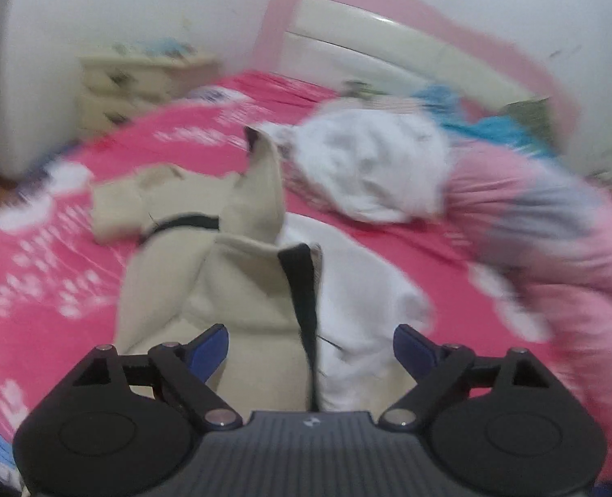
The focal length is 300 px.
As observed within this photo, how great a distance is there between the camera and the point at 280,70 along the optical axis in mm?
1158

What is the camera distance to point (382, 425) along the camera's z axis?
0.198 feet

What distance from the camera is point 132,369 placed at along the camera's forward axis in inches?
3.23

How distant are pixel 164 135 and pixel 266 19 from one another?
88.4 cm

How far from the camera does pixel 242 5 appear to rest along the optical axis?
1059 millimetres

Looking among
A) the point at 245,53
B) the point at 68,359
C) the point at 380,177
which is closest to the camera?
the point at 68,359

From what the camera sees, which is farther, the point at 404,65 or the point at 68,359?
the point at 404,65

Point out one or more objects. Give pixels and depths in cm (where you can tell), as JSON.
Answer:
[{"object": "pink quilt", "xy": [552, 232]}, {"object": "pink bed sheet", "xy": [56, 264], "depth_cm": 27.0}, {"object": "beige garment", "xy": [243, 297]}, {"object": "cream nightstand", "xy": [133, 85], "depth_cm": 94.5}]

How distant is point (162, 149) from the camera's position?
554 millimetres

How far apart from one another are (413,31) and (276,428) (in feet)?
4.689

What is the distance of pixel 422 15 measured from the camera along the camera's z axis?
37.73 inches

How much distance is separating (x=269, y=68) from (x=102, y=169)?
3.259 ft

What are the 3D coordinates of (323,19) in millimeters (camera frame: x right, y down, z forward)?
(68, -981, 1020)

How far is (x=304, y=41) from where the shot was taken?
107.9 centimetres

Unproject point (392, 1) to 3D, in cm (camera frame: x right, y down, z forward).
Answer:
(36.7, -107.7, 94.8)

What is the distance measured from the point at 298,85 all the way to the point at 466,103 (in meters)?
0.750

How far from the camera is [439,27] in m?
0.970

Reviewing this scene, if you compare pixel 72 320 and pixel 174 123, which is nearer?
pixel 72 320
